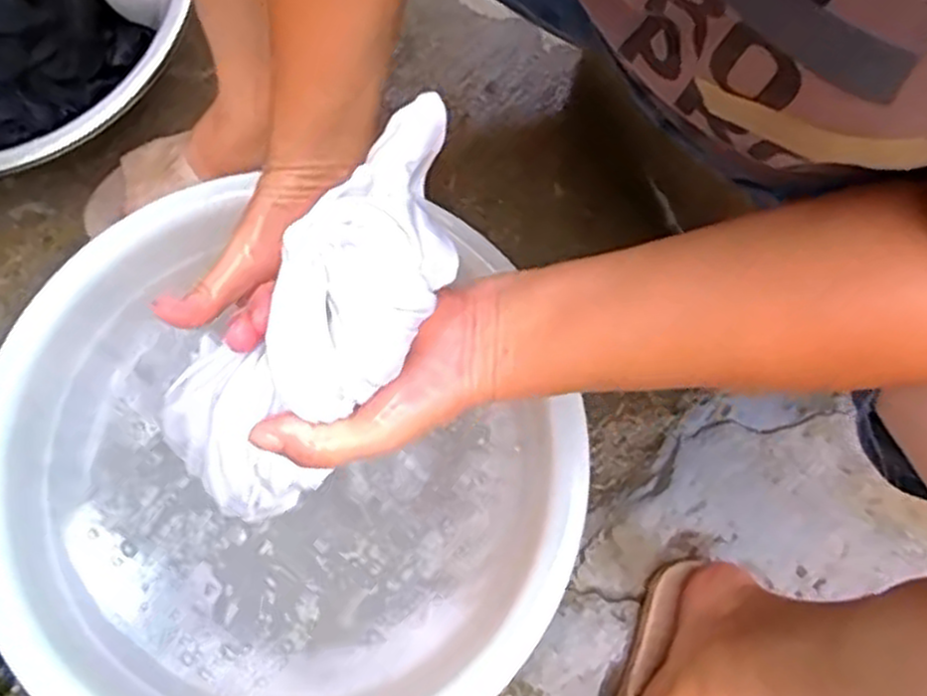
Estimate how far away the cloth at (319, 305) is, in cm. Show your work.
Edges: (446, 113), (186, 468)
Actual size ≈ 19.8 cm
Size in the image = sqrt((446 - 186)^2 + (468 - 113)^2) = 440 px
Focal length ≈ 800 px
Distance = focal length * actual size / size in the image = 800 * 19.8 / 440 = 36.0 cm
